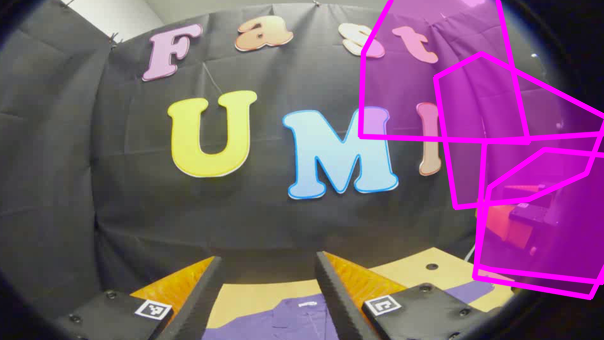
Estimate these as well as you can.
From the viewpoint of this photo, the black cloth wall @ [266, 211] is 24 in away.
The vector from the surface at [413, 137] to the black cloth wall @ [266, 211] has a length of 25 in.
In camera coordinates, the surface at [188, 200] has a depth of 23 in.
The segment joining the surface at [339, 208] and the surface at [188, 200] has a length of 20 in.
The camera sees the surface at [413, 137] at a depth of 28 in.
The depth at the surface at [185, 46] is 25 in.
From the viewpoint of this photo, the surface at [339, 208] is 26 in away.
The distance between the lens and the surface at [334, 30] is 27 in.
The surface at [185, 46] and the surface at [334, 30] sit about 27 in from each other.
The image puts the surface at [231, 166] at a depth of 24 in.
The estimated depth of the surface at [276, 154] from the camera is 25 in.
